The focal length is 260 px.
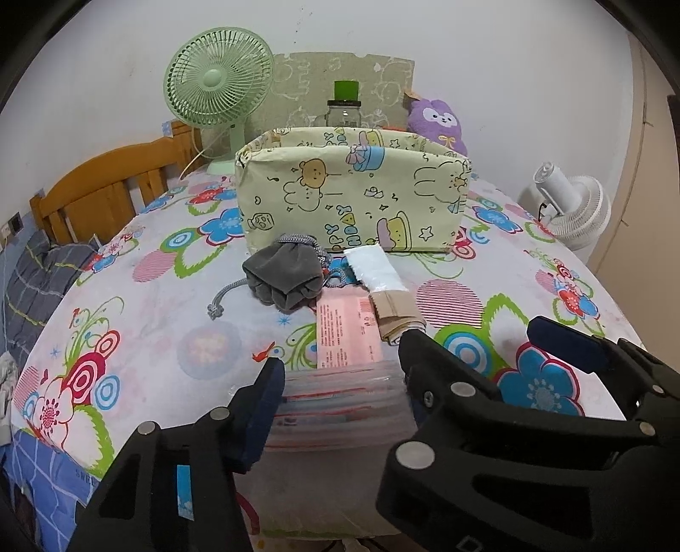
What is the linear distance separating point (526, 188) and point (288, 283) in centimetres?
93.8

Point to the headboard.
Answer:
(111, 183)

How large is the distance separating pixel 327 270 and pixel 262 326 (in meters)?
0.067

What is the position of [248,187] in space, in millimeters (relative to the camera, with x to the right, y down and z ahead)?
(-72, -84, 179)

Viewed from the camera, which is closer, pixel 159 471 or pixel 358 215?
pixel 159 471

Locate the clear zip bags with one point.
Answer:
(340, 404)

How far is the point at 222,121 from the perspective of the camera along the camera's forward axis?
0.375m

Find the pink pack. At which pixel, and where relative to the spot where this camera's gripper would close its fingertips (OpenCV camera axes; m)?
(347,336), offset (0.003, -0.011, 0.026)

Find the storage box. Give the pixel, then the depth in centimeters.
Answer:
(353, 200), 19.9 centimeters

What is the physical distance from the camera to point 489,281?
21.7 cm

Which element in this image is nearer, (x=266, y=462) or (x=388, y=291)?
(x=266, y=462)

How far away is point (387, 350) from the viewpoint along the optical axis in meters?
0.161

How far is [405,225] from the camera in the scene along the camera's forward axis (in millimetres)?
220

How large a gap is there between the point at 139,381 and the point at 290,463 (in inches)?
4.57

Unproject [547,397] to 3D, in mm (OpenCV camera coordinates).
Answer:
(139, 69, 128)

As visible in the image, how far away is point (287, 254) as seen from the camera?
0.573ft

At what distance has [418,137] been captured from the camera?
0.915 ft

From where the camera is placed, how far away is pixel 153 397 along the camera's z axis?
12.4cm

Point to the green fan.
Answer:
(219, 83)

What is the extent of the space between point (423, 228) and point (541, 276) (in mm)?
153

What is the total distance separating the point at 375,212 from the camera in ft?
0.684

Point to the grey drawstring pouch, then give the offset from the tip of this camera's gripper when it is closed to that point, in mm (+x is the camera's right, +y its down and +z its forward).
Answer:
(283,276), offset (-38, -48, 35)

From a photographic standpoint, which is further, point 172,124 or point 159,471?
point 172,124
